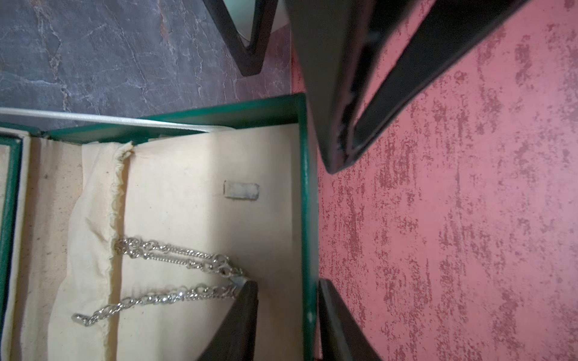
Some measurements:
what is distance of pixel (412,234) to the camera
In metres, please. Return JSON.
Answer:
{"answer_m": 0.323}
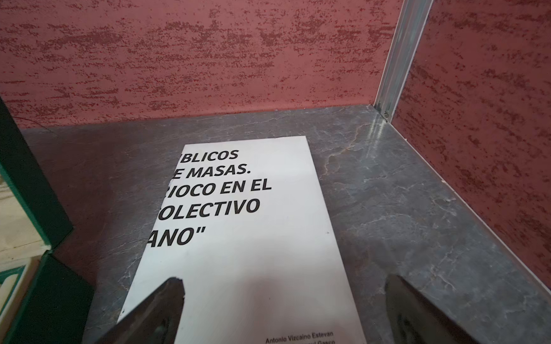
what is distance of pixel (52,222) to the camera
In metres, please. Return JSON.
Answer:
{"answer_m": 0.164}
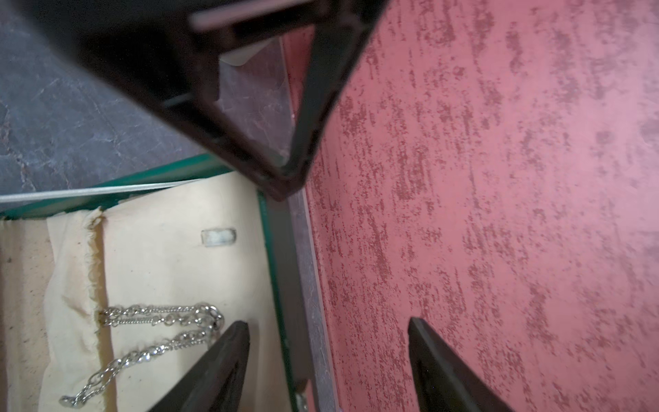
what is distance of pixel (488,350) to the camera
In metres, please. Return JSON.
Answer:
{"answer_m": 0.320}
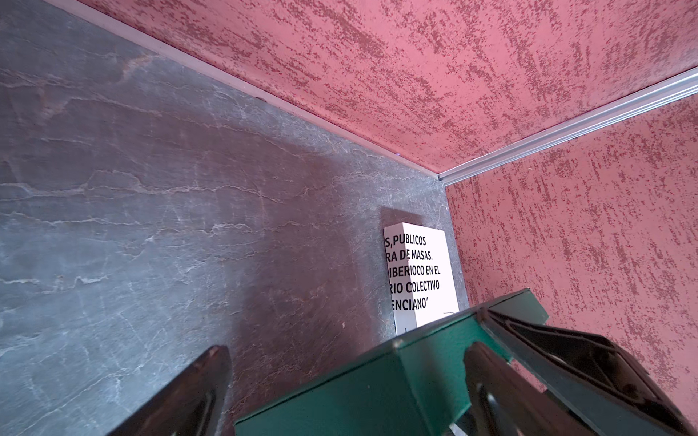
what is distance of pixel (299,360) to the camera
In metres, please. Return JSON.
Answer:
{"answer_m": 0.271}
